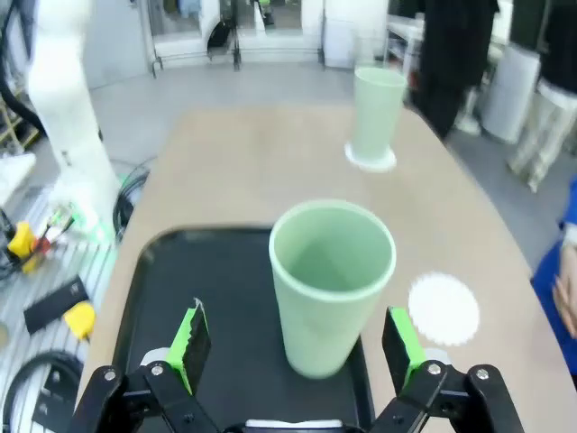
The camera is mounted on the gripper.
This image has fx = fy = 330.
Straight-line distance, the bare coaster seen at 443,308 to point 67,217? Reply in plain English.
The 3D distance between the bare coaster seen at 443,308 and point 67,217 comes to 71.3 cm.
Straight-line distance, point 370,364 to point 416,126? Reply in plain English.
The 3D distance between point 370,364 and point 416,126 comes to 56.8 cm.
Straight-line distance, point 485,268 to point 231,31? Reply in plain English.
The 3D distance between point 485,268 and point 231,31 comes to 372.4 cm.
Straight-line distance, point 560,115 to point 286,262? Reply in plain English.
The 3D distance between point 560,115 and point 286,262 comes to 248.6 cm.
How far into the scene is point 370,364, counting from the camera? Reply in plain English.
Point 370,364 lies at roughly 31.3 cm from the camera.
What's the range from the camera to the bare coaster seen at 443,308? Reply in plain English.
The camera is separated from the bare coaster seen at 443,308 by 36.0 cm.
